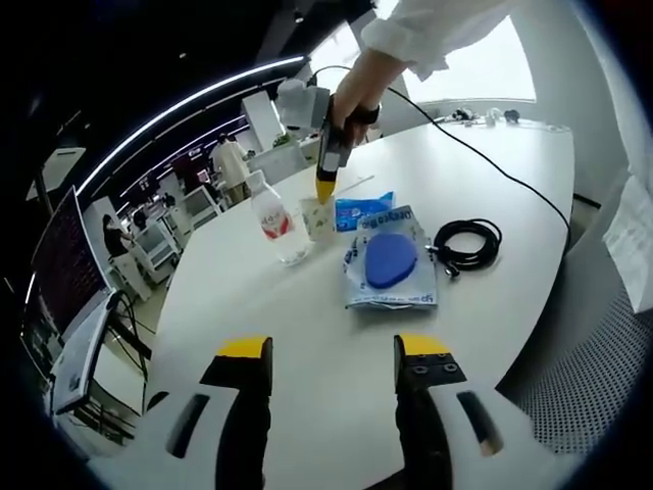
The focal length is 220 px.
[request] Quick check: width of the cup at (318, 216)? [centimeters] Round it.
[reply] 5 centimeters
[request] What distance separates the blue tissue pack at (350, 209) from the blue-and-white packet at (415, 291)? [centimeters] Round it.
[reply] 25 centimeters
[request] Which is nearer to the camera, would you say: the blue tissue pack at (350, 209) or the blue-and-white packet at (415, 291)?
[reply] The blue-and-white packet
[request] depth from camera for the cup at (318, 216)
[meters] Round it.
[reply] 0.38 meters
